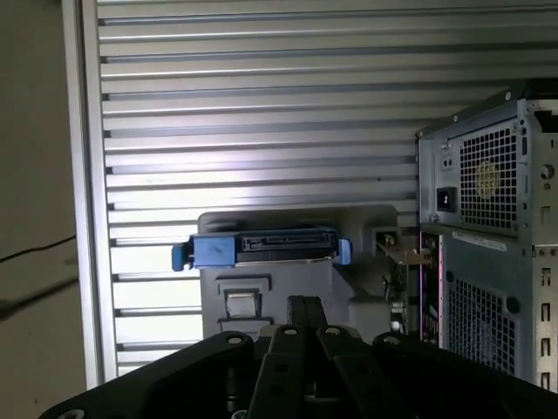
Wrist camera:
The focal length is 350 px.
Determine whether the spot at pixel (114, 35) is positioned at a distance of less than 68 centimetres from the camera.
yes
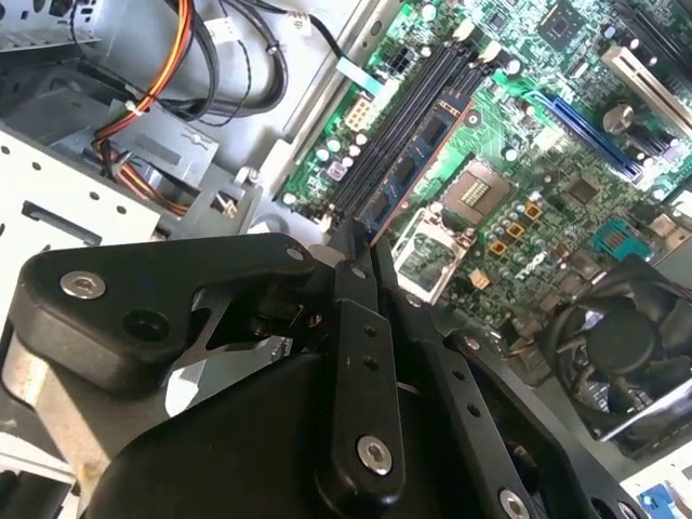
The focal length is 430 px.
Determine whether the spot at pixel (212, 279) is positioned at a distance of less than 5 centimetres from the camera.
no
